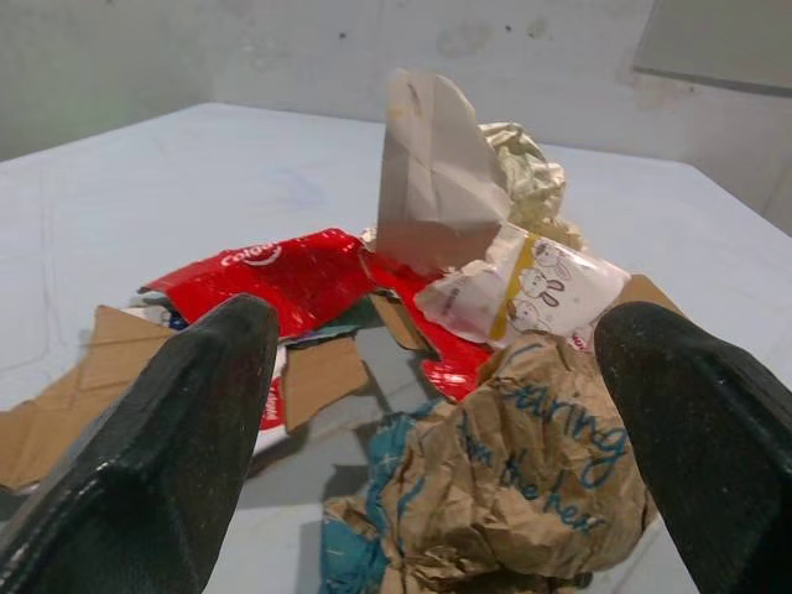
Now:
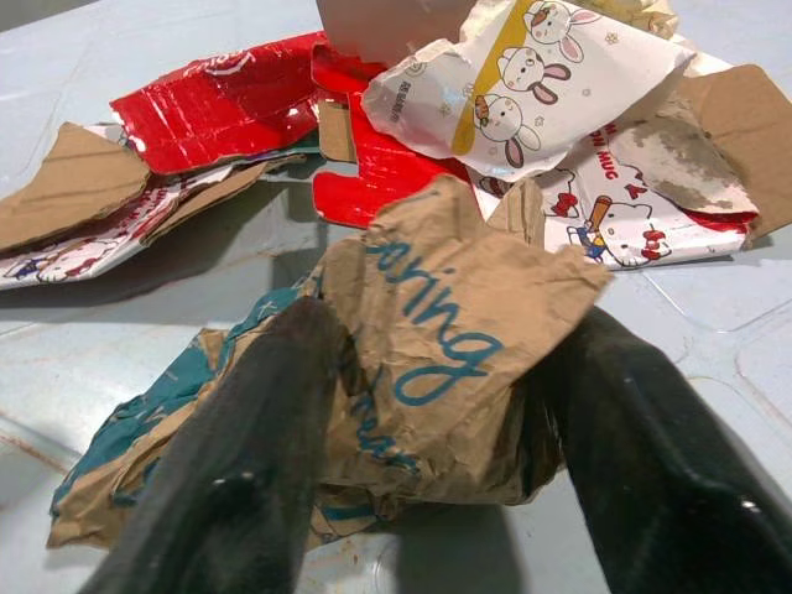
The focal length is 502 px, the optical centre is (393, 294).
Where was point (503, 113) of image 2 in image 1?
[525, 312]
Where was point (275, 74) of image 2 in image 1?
[303, 266]
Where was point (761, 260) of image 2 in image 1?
hidden
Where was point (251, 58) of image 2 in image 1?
[283, 251]
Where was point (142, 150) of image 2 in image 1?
hidden
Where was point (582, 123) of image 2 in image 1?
[576, 320]
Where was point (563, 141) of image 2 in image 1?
[566, 332]
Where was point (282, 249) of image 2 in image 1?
[359, 422]
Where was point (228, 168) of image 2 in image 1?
[282, 349]
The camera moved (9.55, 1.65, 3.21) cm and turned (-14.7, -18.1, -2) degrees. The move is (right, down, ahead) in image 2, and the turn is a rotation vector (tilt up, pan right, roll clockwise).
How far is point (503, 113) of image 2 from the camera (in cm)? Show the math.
Match in image 1: (525, 312)
Lens distortion: small
Without the rotation = (525, 312) rotated by (14.7, 18.1, 2) degrees = (726, 182)
Shift in x = 726 - 503 = 223 px
Pixels from centre = 726 - 393 = 333 px
Depth = (focal length * move right - pixels from centre * move ahead) / shift = (502 * 9.55 - 333 * 3.21) / 223 = (4794.1 - 1068.93) / 223 = 3725.17 / 223 = 16.7 cm
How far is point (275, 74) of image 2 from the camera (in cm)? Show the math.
Match in image 1: (303, 266)
Lens distortion: small
Without the rotation = (303, 266) rotated by (14.7, 18.1, 2) degrees = (467, 131)
Shift in x = 467 - 275 = 192 px
Pixels from centre = 467 - 393 = 74 px
Depth = (focal length * move right - pixels from centre * move ahead) / shift = (502 * 9.55 - 74 * 3.21) / 192 = (4794.1 - 237.54) / 192 = 4556.56 / 192 = 23.7 cm
